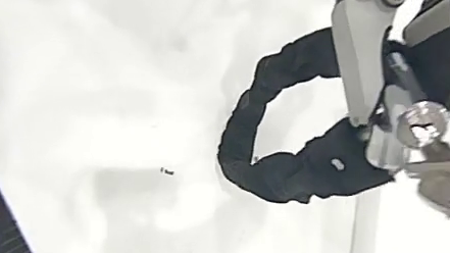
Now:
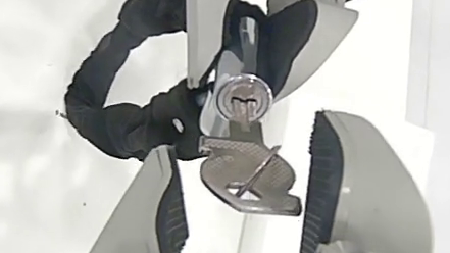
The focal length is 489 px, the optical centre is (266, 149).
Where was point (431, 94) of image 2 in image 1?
out of view
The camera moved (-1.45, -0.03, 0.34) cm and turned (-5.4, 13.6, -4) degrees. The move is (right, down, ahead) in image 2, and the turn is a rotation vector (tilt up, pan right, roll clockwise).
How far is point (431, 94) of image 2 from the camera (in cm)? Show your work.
In image 1: out of view, so can't triangulate
Depth ≈ 145.6 cm
